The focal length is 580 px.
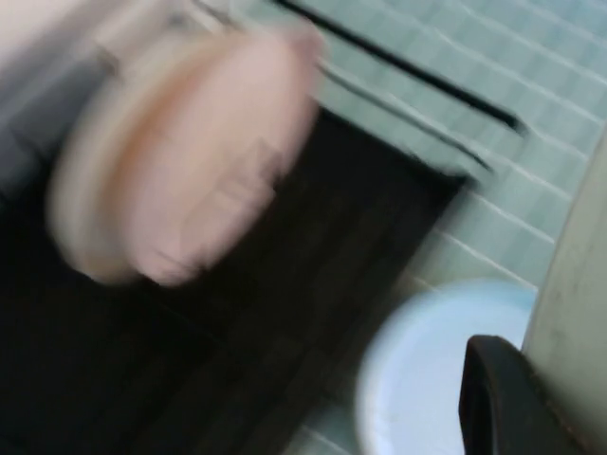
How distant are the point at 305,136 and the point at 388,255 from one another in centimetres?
13.7

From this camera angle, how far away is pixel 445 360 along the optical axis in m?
0.437

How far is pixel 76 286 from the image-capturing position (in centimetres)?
45.3

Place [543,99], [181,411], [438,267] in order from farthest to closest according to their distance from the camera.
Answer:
[543,99], [438,267], [181,411]

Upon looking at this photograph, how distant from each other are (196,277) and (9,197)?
0.569 feet

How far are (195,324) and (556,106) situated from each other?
0.407 metres

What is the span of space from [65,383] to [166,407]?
7.5 cm

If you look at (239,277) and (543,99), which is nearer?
(239,277)

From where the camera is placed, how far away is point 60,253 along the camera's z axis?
0.467 meters

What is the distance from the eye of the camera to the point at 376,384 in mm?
420

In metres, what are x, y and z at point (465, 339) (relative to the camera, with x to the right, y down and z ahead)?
(0.122, 0.082, 0.445)

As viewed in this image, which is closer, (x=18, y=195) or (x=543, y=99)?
(x=18, y=195)

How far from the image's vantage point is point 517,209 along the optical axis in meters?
0.515

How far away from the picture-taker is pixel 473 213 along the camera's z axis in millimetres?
508

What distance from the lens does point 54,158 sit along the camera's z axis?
0.502 m

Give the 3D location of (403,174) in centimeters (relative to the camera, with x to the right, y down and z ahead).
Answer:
(8.8, -5.3, 52.2)

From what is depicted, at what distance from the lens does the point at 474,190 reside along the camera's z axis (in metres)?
0.521
